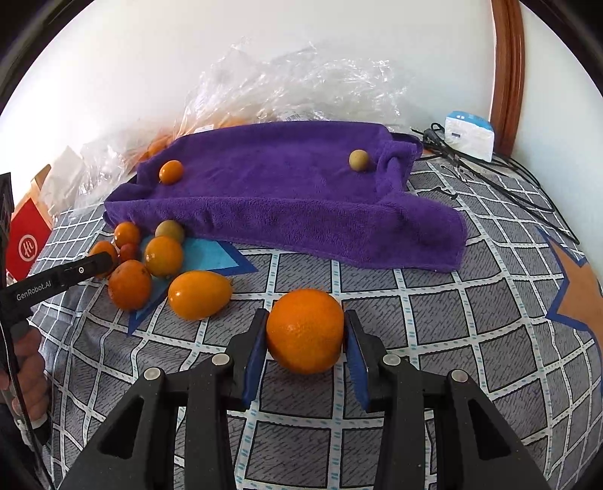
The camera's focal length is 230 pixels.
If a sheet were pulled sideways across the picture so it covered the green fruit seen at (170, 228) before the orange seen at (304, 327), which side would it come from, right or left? Left.
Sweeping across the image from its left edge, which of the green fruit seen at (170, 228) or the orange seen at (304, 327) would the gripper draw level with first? The green fruit.
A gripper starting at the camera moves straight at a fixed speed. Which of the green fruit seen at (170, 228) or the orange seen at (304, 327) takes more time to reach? The green fruit.
